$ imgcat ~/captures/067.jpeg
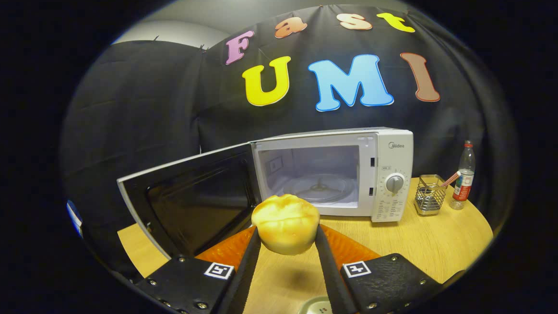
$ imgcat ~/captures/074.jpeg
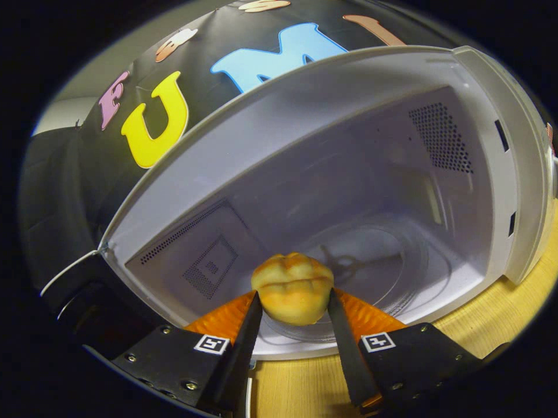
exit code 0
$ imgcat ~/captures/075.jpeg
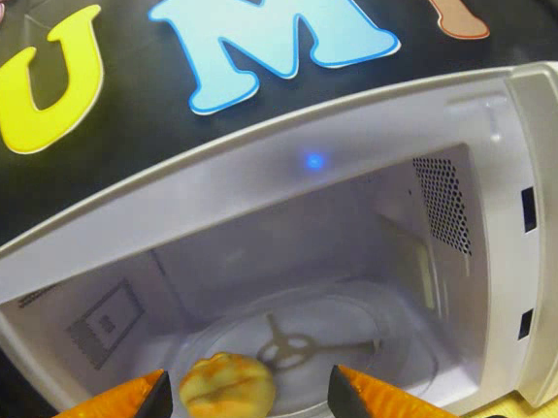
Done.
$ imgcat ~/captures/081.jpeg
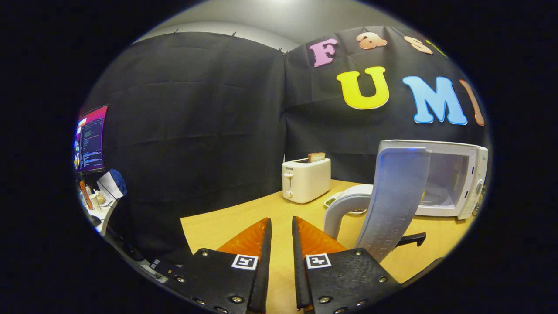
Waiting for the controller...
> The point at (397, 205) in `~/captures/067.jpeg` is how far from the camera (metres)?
around 0.258 m
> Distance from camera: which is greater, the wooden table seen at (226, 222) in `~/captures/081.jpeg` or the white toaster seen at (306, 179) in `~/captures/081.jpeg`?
the white toaster
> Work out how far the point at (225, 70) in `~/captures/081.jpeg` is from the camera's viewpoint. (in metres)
around 0.652 m
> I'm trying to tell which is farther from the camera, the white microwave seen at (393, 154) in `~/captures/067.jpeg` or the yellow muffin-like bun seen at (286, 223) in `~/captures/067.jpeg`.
the white microwave
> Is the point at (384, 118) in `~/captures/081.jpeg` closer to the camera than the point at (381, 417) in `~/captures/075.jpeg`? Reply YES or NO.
NO
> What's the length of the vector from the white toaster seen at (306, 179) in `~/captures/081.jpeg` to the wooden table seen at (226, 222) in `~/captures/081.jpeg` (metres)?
around 0.311 m
